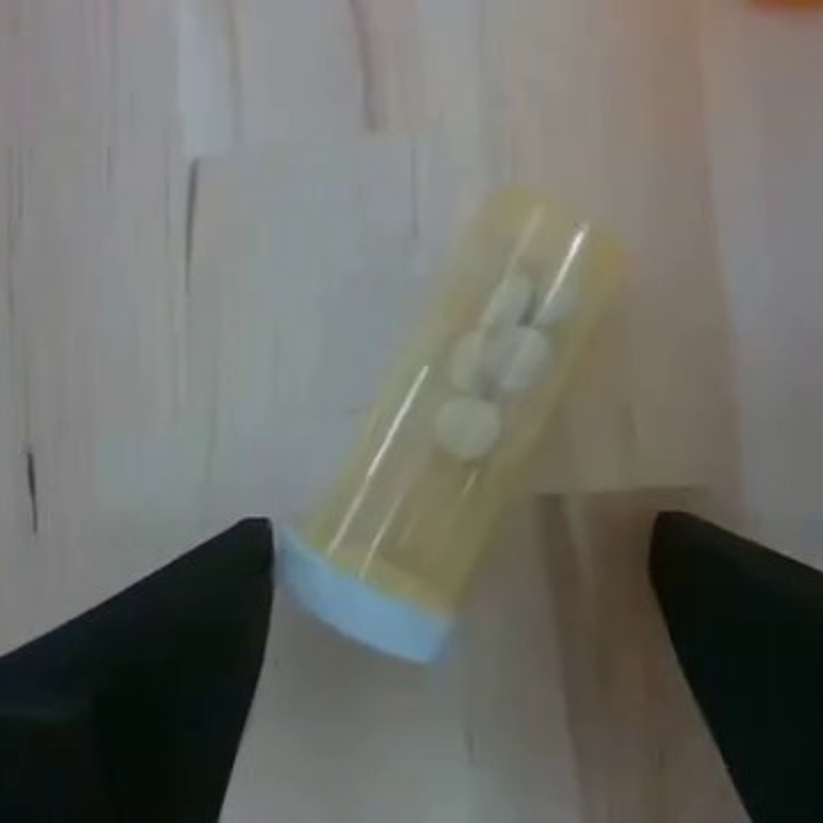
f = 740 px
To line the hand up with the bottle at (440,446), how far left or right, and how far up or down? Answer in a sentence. Aiming the tool tip at the bottle at (440,446) without moving forward requires 0.003 m to the left and 0.014 m up.
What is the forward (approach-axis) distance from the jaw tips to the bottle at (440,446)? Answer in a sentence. Depth-wise, along the approach, the bottle at (440,446) lies in front of the fingers by 0.006 m.
